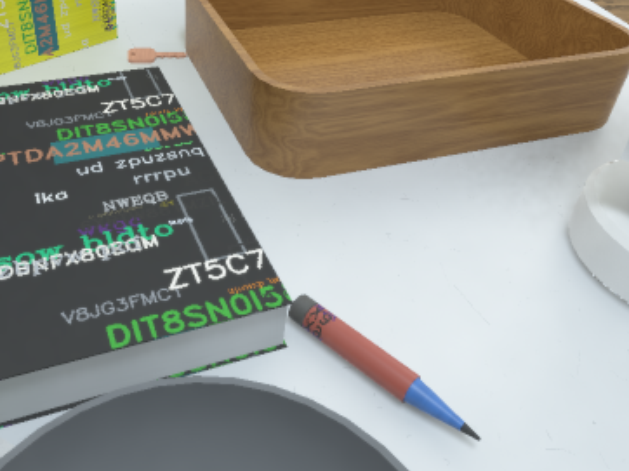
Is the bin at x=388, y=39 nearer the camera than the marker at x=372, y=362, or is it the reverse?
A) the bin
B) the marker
B) the marker

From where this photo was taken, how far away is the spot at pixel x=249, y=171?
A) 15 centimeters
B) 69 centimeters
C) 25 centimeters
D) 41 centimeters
D) 41 centimeters

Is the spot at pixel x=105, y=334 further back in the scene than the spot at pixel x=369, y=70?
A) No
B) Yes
A) No

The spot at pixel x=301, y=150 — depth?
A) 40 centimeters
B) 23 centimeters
A) 40 centimeters

